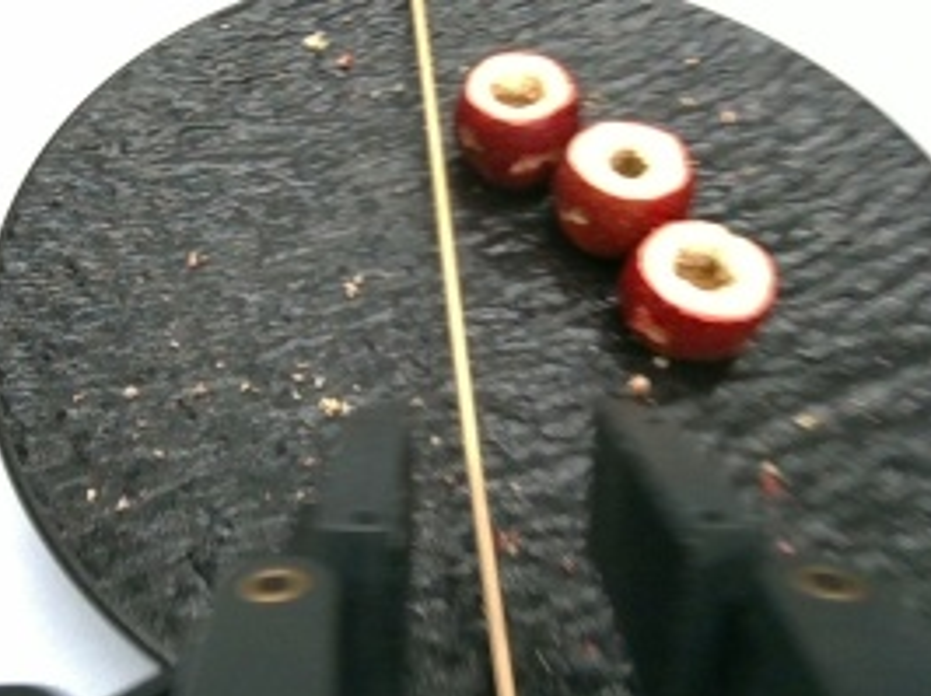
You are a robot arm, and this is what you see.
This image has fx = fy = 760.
Once the photo is flipped left to right, which side of the frame holds the black round plate near column 225, row 197, left or right?
Answer:
Right
Does the cored red fruit near column 698, row 278 lie within pixel columns 0 to width / 2?
Answer:
No
Could the gripper sweep through the whole right half of the photo and hit the cored red fruit near column 698, row 278?
Answer:
Yes
